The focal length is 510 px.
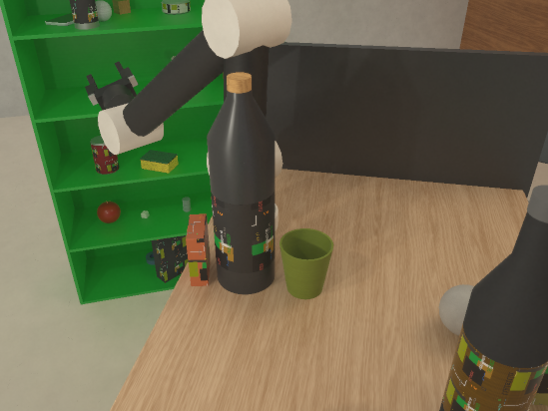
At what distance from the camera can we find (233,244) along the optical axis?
27.16 inches

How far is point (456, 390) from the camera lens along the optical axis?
0.502m

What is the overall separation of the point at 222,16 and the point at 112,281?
4.695 feet

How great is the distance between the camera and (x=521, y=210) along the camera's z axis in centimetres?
92.4

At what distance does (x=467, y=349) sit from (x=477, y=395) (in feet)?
0.150

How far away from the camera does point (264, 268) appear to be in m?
0.723

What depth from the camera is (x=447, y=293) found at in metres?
0.662

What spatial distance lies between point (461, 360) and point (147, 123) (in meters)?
0.622

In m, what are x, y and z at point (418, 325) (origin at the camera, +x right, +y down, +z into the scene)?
(0.193, 0.161, 0.687)

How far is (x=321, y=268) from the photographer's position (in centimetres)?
69.5

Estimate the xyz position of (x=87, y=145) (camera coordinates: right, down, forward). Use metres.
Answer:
(-0.654, -0.211, 1.740)

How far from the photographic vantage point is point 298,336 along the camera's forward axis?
669 millimetres

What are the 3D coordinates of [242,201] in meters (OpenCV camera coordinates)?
(-0.042, -0.006, 0.649)

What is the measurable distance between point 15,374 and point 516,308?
1538 mm

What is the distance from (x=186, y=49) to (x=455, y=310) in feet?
1.701

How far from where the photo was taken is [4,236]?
2.116 meters

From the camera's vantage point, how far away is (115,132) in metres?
0.884

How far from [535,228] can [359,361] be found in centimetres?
31.0
